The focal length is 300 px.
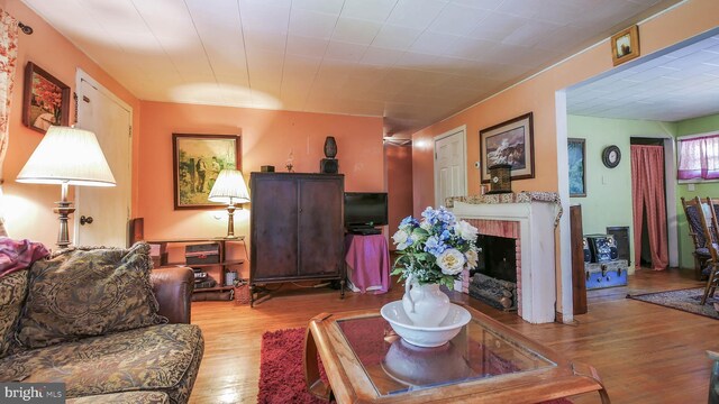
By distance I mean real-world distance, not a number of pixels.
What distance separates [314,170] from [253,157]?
785mm

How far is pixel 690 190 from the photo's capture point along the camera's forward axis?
4.54 metres

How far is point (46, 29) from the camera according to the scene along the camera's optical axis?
6.73ft

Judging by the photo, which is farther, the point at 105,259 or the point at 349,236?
the point at 349,236

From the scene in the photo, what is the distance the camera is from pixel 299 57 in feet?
8.43

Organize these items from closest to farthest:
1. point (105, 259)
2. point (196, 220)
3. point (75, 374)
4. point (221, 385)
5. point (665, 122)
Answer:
point (75, 374) → point (105, 259) → point (221, 385) → point (196, 220) → point (665, 122)

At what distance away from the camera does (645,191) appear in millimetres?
4652

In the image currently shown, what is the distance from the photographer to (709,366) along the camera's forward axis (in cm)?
185

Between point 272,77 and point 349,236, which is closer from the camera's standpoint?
point 272,77

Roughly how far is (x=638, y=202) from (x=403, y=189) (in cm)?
390

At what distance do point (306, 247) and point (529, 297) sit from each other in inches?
89.3

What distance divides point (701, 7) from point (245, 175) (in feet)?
13.5

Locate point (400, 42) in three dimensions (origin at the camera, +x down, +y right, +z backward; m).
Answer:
(-1.25, 0.32, -2.34)

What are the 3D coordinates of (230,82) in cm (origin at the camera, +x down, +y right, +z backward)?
(-123, -133, -308)

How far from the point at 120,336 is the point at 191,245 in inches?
87.0

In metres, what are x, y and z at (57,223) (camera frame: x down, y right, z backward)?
(0.16, -2.16, -2.14)

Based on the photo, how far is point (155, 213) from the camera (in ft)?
11.7

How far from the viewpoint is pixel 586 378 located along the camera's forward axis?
3.17 feet

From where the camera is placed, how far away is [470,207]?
3.50 m

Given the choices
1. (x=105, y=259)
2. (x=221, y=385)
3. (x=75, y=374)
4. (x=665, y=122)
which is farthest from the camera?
(x=665, y=122)

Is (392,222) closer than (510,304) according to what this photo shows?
No

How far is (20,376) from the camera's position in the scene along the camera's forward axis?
103 cm

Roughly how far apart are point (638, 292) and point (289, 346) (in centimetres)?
396
